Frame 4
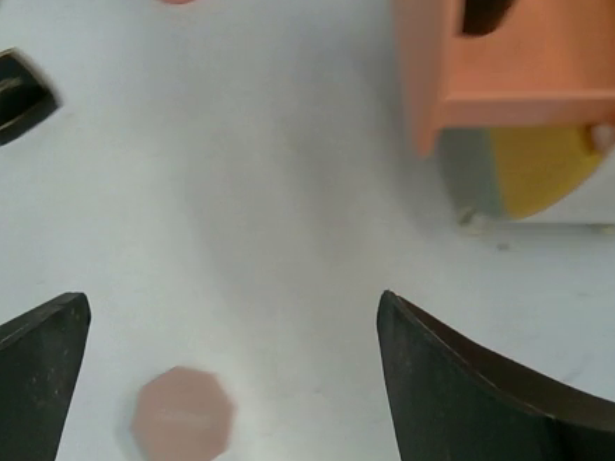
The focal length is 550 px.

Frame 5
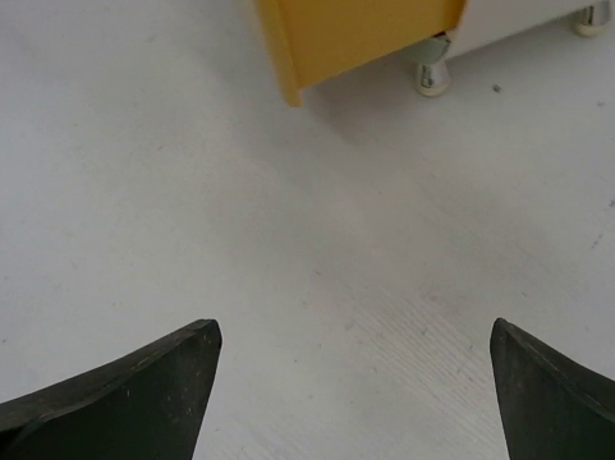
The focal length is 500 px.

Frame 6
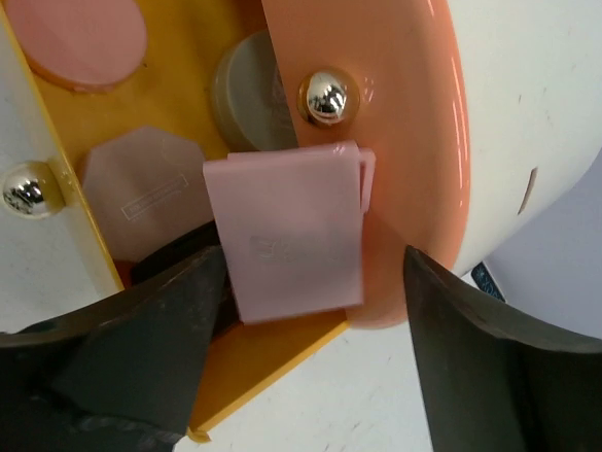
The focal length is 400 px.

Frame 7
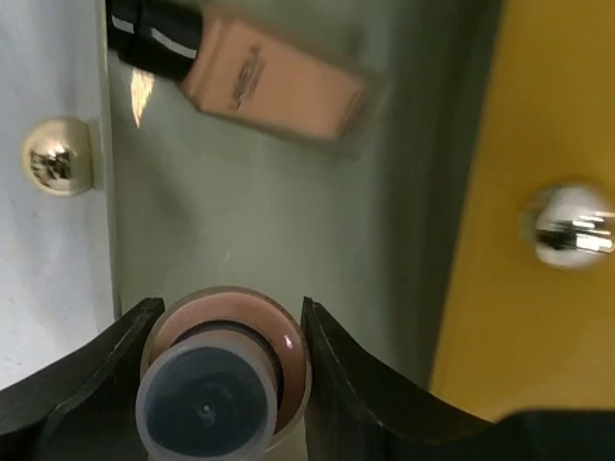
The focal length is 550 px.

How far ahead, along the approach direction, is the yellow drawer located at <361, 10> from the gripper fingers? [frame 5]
about 13.5 cm

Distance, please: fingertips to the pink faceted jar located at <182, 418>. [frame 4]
about 23.0 cm

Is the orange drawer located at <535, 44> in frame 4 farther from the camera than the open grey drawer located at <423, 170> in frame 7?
yes

